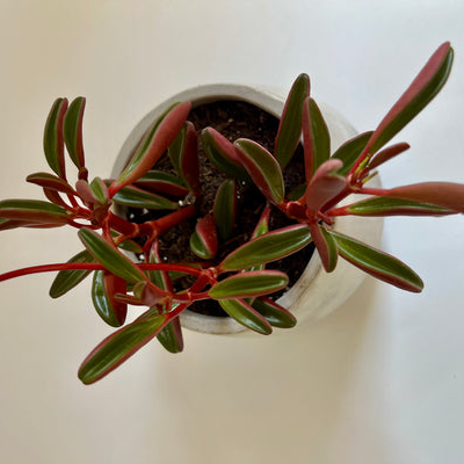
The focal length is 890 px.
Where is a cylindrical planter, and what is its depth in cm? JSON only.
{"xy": [313, 278], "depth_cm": 46.7}
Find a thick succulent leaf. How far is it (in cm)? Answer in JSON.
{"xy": [459, 203], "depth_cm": 34.5}
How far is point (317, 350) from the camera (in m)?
0.627
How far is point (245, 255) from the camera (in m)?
0.422
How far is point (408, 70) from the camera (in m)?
0.607
